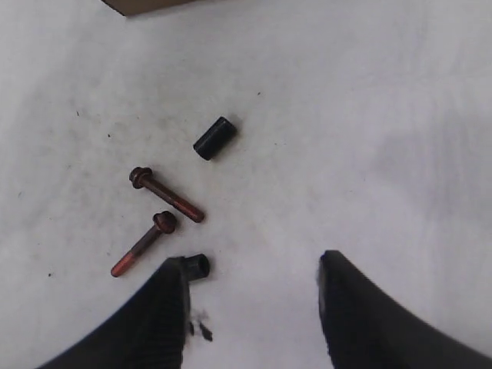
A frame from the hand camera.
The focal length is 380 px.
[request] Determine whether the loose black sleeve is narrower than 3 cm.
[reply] yes
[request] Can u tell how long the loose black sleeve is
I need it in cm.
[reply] 3.5
